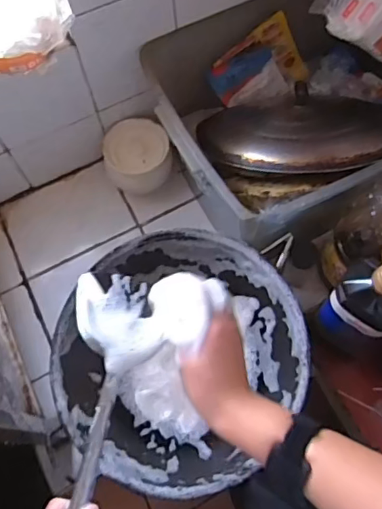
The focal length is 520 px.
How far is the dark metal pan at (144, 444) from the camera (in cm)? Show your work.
Opposite edges: (179, 229), (179, 500)
True size ≈ 37.0 cm
Size in pixels = 500 − 229 = 271 px
Depth = focal length × true size ÷ size in pixels = 520 × 37.0 ÷ 271 = 71.0 cm
